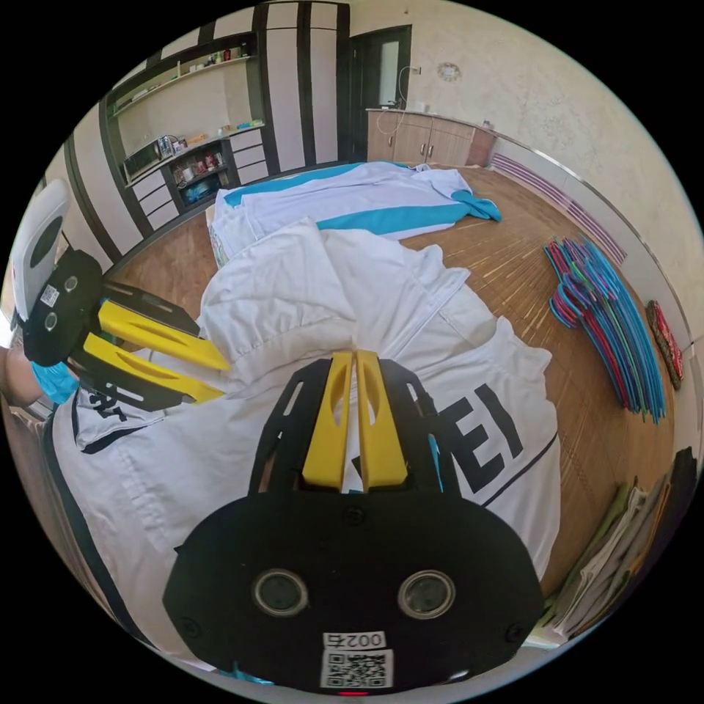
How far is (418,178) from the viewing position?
0.583m

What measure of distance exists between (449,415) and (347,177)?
79.9 centimetres

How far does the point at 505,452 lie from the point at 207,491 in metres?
0.333

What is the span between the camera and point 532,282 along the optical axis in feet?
1.153

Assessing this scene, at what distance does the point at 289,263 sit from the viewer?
12.00 inches

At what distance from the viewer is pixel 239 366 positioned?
0.232 m

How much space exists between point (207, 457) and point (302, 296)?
0.238 metres

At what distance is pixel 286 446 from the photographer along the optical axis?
66 millimetres

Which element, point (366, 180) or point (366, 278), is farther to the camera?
point (366, 180)

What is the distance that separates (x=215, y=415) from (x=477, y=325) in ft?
1.189

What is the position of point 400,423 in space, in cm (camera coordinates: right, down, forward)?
(1.7, 2.6, 7.6)

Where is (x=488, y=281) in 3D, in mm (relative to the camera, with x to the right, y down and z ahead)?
(256, -145, 332)

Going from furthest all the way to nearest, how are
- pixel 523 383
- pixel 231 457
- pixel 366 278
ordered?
1. pixel 366 278
2. pixel 523 383
3. pixel 231 457

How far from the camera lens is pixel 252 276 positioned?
29.6 centimetres

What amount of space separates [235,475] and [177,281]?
190.9 cm

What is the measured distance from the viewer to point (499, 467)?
7.04 inches

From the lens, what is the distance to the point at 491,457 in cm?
18.5

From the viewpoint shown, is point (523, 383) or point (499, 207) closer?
point (523, 383)

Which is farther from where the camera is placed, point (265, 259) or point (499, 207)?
point (499, 207)

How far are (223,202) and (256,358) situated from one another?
0.655 m

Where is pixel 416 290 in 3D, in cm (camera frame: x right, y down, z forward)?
(9.1, -9.9, 28.9)

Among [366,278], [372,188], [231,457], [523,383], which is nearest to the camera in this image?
[231,457]

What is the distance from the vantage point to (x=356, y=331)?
25.4cm
